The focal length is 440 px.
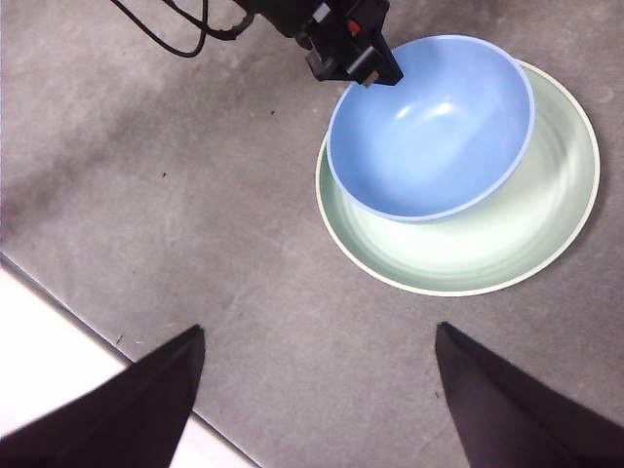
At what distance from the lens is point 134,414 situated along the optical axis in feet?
0.28

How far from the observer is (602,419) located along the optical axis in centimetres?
7.6

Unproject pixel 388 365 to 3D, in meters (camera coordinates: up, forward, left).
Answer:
(-0.095, 0.316, -0.049)

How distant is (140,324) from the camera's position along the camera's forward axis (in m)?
0.38

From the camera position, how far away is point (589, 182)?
0.30 m

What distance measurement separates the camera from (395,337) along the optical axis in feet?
1.05

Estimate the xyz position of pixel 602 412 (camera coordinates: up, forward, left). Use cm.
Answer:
(-11.2, 27.2, -17.4)

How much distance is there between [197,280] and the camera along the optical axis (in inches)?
15.00

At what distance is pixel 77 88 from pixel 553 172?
0.50 metres

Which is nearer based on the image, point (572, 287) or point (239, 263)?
point (572, 287)

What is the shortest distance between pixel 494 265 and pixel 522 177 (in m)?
0.07

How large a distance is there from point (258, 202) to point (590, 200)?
25.3cm

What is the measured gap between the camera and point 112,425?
0.08 meters

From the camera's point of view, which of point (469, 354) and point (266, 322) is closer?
point (469, 354)

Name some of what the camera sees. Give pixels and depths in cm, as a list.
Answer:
- bowl (429, 127): 34.9 cm
- plate (487, 258): 31.6 cm

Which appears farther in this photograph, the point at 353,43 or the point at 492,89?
the point at 492,89

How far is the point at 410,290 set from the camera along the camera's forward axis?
1.027 ft

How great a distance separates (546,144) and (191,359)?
0.32 metres
